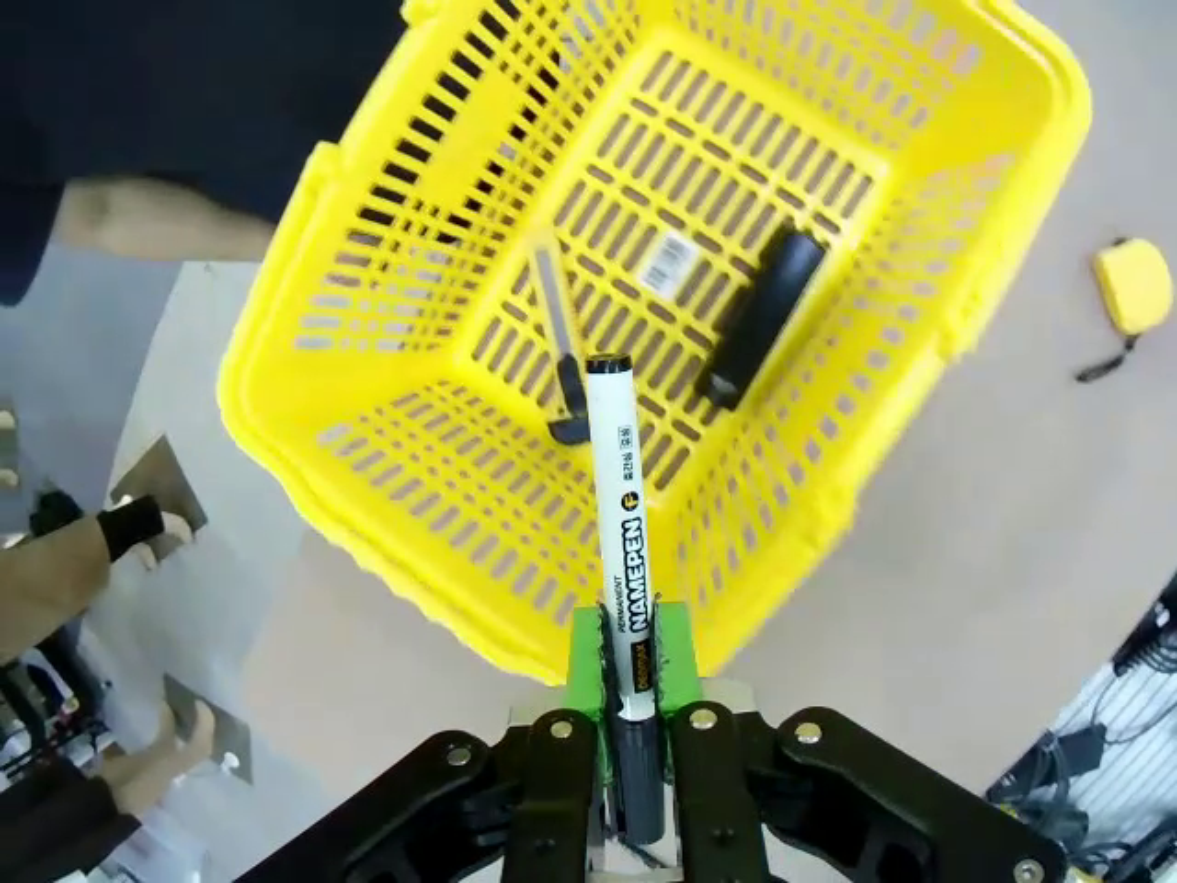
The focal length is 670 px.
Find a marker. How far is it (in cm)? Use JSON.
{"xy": [611, 390], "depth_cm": 12.6}
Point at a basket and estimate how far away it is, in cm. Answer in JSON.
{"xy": [909, 133], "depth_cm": 31.5}
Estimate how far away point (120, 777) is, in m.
1.37
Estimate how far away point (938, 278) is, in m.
0.24
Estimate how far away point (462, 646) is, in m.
0.51
